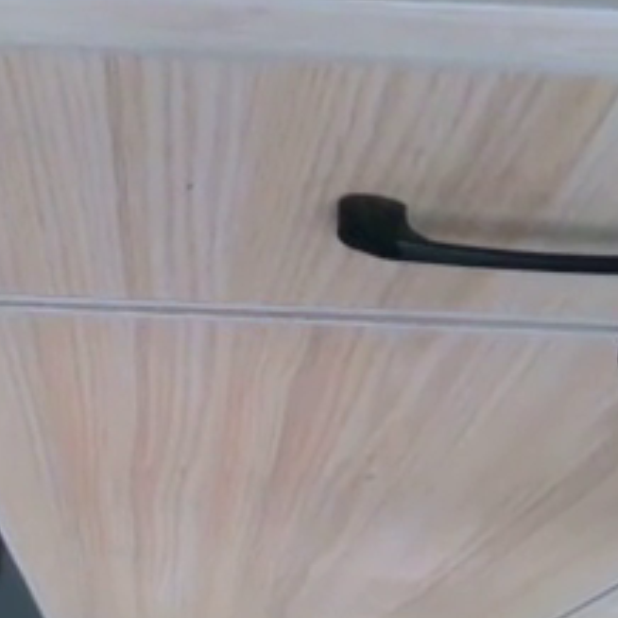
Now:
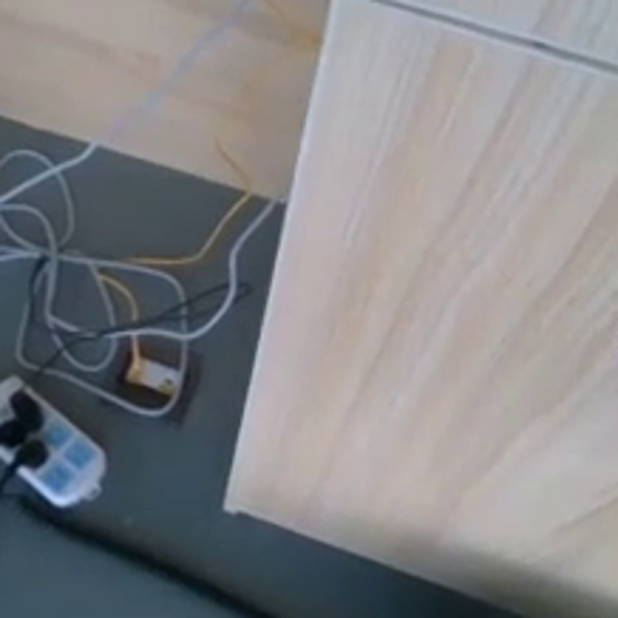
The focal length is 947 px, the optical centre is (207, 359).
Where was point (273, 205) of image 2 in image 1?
hidden
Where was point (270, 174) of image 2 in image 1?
hidden
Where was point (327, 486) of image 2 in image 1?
out of view
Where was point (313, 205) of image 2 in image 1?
out of view
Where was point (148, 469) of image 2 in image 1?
out of view
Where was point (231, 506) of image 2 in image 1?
out of view
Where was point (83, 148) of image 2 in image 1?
out of view
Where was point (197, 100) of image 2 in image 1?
out of view
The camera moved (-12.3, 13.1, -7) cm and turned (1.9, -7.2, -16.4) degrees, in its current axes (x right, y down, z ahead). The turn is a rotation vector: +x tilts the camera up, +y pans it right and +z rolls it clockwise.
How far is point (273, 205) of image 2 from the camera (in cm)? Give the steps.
Same point in image 1: hidden, so can't triangulate
Depth by eye ≈ 121.8 cm
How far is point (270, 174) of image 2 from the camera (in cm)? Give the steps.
Same point in image 1: hidden, so can't triangulate
Depth by eye ≈ 117.5 cm
